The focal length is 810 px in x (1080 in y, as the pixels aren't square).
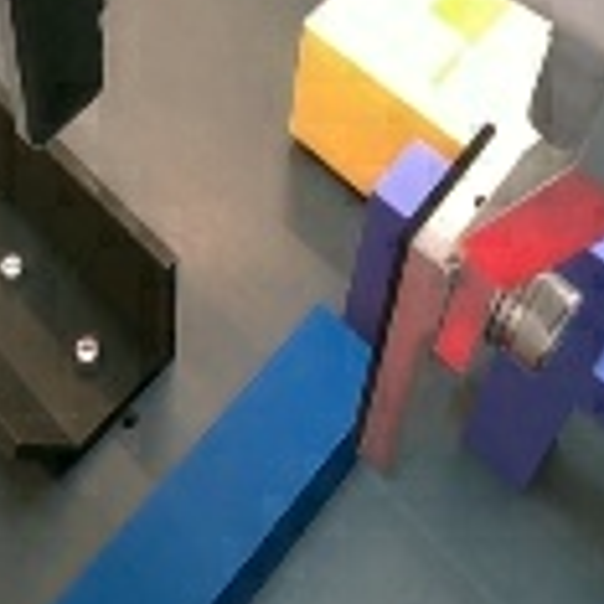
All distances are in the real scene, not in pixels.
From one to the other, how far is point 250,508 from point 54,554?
81 millimetres

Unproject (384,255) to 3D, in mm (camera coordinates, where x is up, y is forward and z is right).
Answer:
(13, 329, 31)

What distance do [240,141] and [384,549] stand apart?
180 millimetres

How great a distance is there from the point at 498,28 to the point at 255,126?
0.119m

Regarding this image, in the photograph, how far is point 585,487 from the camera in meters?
0.349

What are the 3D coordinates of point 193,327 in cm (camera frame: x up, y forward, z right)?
(-0.9, 35.9, -4.9)

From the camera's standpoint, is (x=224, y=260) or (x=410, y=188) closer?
(x=410, y=188)

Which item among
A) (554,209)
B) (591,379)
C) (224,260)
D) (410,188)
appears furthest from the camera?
(224,260)

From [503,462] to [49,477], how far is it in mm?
184

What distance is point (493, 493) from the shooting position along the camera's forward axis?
340 millimetres

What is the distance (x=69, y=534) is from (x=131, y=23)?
242 millimetres

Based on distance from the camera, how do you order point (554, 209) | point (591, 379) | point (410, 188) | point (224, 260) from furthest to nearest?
1. point (224, 260)
2. point (410, 188)
3. point (591, 379)
4. point (554, 209)

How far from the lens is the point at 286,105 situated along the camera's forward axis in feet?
1.439

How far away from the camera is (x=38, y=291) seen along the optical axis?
349 millimetres

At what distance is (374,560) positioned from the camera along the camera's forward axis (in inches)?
12.49

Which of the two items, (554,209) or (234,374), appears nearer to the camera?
(554,209)

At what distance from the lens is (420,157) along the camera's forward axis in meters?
0.330

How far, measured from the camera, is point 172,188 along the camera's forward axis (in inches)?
15.72

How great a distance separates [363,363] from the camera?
31.5 cm

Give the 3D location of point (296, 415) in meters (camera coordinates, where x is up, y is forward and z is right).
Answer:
(-0.032, 0.301, -0.002)

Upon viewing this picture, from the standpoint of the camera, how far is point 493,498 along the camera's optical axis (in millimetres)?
340

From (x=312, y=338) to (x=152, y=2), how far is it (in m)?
0.224

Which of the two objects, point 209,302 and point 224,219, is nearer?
point 209,302
